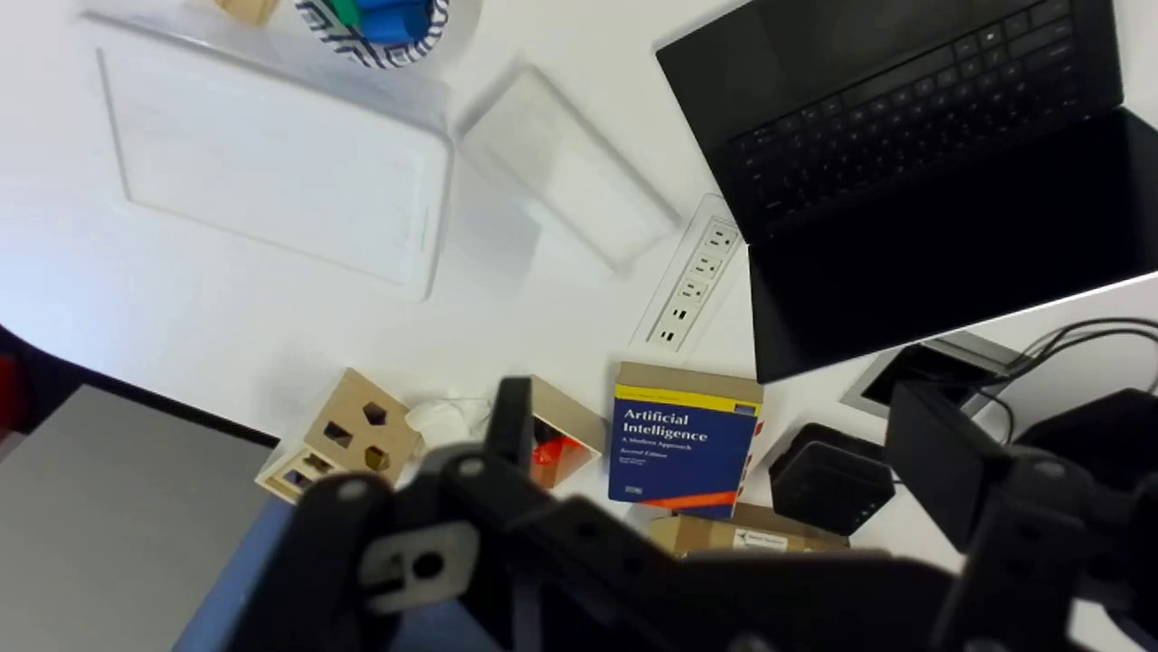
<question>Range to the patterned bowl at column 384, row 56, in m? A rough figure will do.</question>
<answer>0.63 meters</answer>
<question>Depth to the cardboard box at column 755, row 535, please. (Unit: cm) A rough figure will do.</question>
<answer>92 centimeters</answer>
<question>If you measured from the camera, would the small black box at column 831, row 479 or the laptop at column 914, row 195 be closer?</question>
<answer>the laptop</answer>
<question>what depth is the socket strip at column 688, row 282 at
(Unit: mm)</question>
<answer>759 millimeters</answer>
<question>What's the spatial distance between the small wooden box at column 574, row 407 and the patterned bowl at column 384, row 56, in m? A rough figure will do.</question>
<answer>0.49 meters</answer>
